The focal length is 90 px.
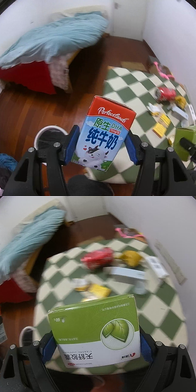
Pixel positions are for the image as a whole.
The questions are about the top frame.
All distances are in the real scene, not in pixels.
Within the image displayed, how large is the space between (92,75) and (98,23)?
0.99 m

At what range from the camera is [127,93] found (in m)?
0.42

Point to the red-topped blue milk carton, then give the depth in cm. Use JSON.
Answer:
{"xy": [102, 135], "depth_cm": 8.6}

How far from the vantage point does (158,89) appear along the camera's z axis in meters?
0.36

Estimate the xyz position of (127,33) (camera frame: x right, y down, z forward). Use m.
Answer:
(0.783, -1.776, 1.990)

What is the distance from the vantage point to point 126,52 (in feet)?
5.05

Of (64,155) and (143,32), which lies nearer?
(64,155)

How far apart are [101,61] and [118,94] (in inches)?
41.17

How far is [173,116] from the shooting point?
339 mm

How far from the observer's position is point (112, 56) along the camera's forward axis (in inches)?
55.22

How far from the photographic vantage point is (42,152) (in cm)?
6.1

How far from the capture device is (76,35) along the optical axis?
0.62 meters

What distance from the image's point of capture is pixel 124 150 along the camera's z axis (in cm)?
27.7

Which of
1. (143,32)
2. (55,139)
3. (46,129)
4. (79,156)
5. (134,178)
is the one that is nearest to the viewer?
(79,156)

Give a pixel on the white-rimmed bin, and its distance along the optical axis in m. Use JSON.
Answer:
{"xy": [50, 135], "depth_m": 0.535}

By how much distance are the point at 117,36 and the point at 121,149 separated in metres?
2.69

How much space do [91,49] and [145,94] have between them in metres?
1.51

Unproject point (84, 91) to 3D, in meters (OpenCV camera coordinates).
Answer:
(-0.143, -0.067, 0.983)

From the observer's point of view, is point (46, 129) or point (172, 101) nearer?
point (172, 101)
